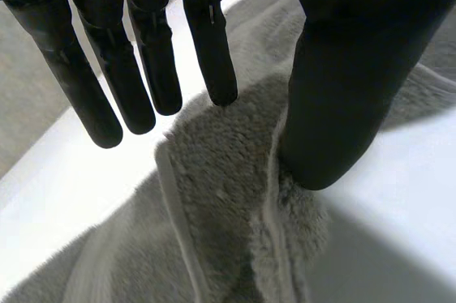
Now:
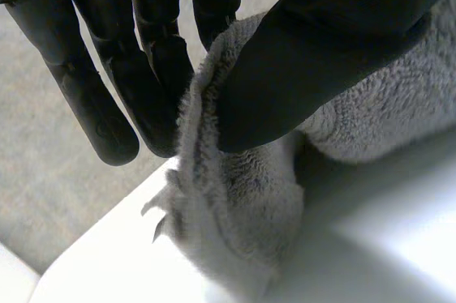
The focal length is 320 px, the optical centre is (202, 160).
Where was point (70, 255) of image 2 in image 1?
[8, 182]
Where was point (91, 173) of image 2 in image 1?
[11, 108]
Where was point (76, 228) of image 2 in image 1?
[7, 158]
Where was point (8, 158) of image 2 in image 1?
out of view
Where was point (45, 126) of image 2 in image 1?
out of view
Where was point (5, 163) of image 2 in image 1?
out of view
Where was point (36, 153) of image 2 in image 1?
out of view
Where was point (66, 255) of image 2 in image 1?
[2, 183]
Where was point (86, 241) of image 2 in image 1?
[20, 169]
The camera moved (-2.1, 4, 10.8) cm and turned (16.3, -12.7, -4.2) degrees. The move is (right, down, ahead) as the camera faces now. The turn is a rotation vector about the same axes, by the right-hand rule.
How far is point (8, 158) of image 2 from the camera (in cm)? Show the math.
In image 1: out of view, so can't triangulate
Depth ≈ 56.2 cm
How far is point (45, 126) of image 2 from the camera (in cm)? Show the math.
In image 1: out of view, so can't triangulate
Depth ≈ 56.7 cm
